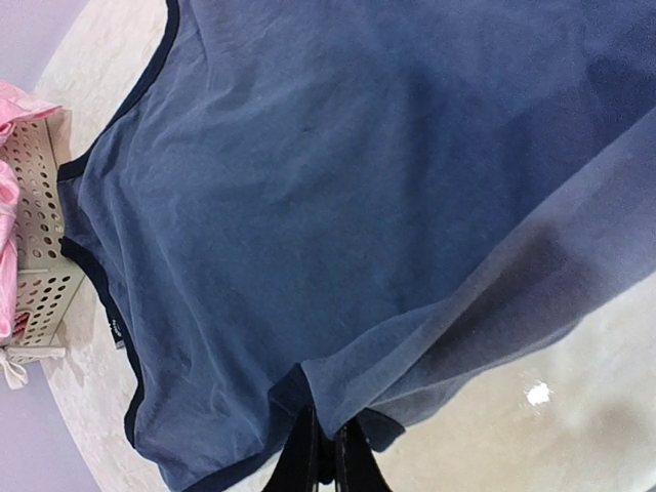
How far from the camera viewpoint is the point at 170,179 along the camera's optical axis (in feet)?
0.74

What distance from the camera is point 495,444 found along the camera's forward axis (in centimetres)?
14.8

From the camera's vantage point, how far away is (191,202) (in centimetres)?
21.6

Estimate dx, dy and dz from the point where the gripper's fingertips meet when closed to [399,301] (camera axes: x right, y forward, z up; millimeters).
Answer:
(36, 74, 23)

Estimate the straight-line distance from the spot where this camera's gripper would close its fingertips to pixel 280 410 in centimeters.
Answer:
11.0

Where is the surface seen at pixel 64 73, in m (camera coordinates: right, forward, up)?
(-0.329, 0.318, 0.210)

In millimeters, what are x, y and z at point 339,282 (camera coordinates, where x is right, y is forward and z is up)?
(7, 179, -22)

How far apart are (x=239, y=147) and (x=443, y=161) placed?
4.77 inches

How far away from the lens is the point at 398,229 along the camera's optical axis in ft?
0.55

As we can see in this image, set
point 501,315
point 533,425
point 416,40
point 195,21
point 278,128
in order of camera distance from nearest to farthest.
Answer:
1. point 501,315
2. point 533,425
3. point 416,40
4. point 278,128
5. point 195,21

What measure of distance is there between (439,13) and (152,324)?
269mm

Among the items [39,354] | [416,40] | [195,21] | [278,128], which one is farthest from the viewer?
[39,354]

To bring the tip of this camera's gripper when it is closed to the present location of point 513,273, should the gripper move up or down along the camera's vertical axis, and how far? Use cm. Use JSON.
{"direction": "up", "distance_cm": 4.0}

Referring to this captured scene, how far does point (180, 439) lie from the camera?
21.3 cm

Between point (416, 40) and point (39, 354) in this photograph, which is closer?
point (416, 40)

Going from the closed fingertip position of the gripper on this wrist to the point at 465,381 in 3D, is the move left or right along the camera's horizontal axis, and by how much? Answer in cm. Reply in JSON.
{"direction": "right", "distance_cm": 7.0}

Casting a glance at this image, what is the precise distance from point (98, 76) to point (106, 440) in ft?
1.24

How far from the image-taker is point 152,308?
0.723 feet

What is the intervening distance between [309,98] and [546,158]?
0.434 ft

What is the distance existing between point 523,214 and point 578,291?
0.158 feet

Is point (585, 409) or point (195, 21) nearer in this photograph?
point (585, 409)

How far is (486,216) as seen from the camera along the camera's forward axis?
0.15m

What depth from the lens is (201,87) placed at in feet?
0.73

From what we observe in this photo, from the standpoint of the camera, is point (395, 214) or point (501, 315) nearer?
point (501, 315)

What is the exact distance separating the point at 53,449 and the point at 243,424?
0.33 m

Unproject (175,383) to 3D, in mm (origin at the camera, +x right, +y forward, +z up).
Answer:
(-105, 215, -100)

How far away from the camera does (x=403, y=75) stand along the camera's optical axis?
0.557ft
